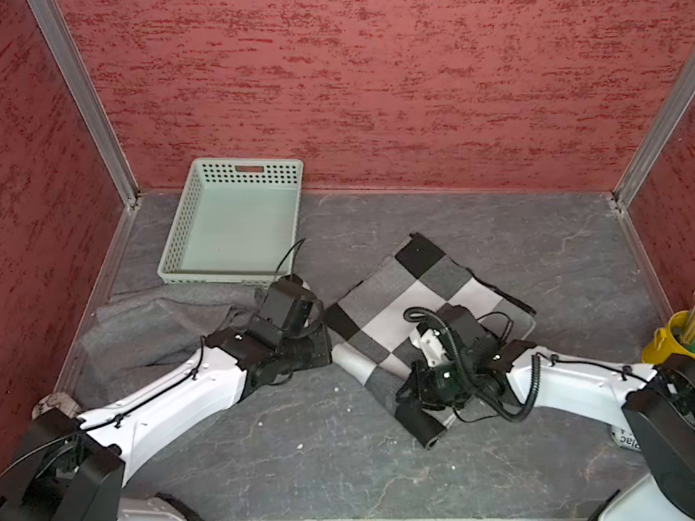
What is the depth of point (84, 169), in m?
1.085
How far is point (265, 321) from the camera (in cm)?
67.4
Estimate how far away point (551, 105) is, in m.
1.076
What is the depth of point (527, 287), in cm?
106.9
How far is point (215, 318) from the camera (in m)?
0.950
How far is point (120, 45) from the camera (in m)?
0.973
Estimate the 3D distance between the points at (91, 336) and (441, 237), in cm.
73.6
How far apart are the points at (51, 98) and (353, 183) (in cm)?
64.5
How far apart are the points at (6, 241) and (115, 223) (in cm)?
40.6
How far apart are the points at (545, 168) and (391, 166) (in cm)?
36.0
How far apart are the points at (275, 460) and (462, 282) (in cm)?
49.5
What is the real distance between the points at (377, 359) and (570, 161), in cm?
65.8
